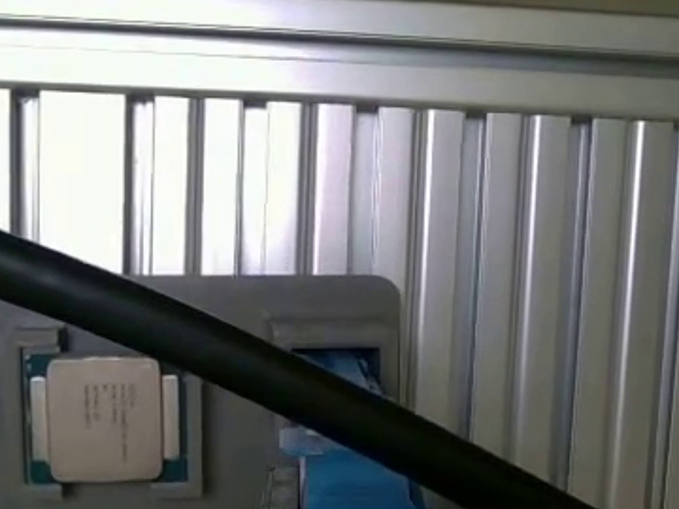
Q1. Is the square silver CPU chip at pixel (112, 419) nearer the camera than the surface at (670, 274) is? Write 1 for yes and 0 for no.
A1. 1

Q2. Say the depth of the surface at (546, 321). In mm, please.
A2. approx. 281 mm

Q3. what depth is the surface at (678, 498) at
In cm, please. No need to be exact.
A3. approx. 29 cm

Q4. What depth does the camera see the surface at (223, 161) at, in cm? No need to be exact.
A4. approx. 26 cm

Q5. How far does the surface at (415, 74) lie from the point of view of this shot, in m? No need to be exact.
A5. approx. 0.27 m

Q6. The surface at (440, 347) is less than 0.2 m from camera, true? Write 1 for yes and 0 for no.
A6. 0

